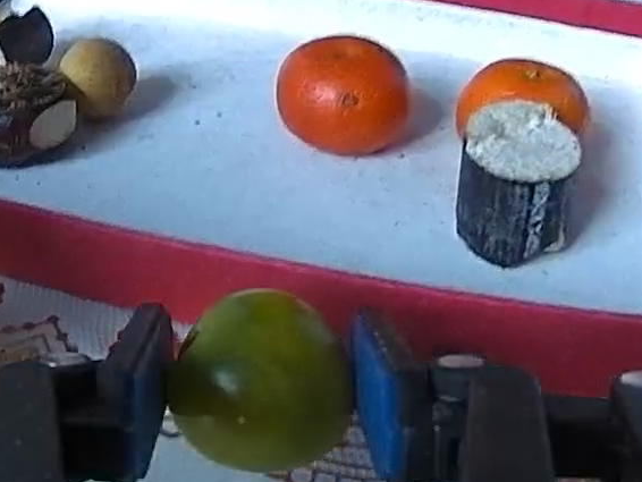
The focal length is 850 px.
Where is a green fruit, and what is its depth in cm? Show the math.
Position in the image: (259, 379)
Edge pixels: (260, 289), (260, 471)
Size in pixels = 471 - 289 = 182 px
Real size ≈ 2.9 cm
Depth = focal length · real size / size in pixels = 850 · 2.9 / 182 = 13.5 cm
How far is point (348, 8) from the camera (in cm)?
35.0
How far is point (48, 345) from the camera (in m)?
0.202
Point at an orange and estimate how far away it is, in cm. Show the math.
Position in the image: (340, 92)
Edge pixels: (276, 95), (410, 95)
Size in pixels = 410 - 276 = 134 px
Real size ≈ 4.3 cm
Depth = focal length · real size / size in pixels = 850 · 4.3 / 134 = 27.3 cm
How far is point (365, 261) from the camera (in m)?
0.230
